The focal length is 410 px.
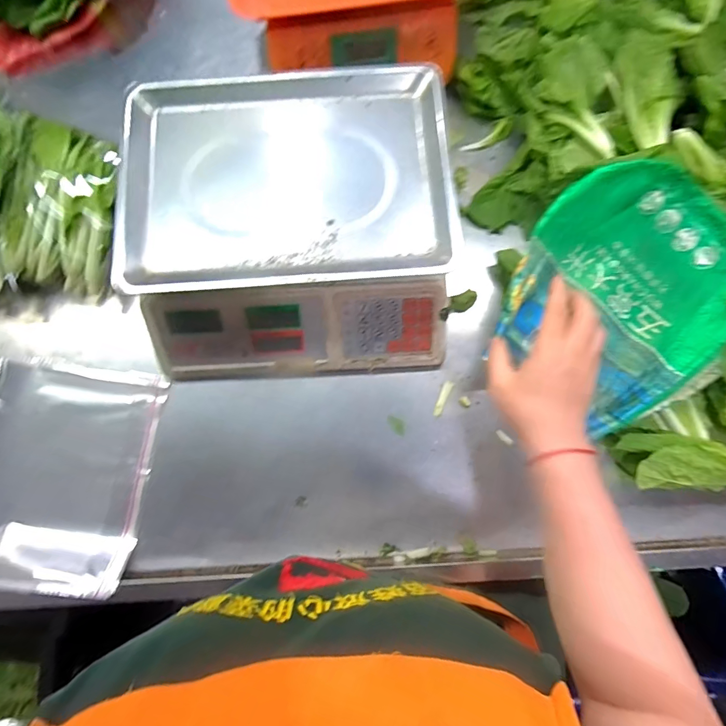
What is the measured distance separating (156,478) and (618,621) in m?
0.456

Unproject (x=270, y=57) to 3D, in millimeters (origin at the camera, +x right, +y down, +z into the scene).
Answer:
(-114, -380, 540)

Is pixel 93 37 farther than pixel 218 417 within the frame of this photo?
Yes

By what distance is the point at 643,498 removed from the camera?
0.452m

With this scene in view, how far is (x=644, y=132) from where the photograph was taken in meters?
0.477

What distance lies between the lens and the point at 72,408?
0.496 m

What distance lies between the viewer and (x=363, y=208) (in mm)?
441

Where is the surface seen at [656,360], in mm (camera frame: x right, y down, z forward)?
(325, -2, 450)

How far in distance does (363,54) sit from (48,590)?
701mm

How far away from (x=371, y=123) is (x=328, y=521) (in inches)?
17.25

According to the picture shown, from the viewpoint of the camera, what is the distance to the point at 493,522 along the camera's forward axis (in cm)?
44.8

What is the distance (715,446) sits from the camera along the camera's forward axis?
0.435 meters

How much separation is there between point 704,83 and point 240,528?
27.77 inches

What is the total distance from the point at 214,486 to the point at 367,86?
47.4cm

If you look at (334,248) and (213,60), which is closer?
(334,248)

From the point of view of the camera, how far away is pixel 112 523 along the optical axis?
1.502 feet

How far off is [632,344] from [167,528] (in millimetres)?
550

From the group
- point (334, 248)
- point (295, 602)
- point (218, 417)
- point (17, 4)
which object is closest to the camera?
point (295, 602)

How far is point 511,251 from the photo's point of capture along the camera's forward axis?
0.510m

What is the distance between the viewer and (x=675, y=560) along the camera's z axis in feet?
1.385

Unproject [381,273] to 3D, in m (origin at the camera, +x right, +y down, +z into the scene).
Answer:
(0.019, -0.090, 0.426)

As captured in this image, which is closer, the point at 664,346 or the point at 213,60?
the point at 664,346

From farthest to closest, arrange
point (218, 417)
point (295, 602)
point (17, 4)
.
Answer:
point (17, 4) > point (218, 417) > point (295, 602)
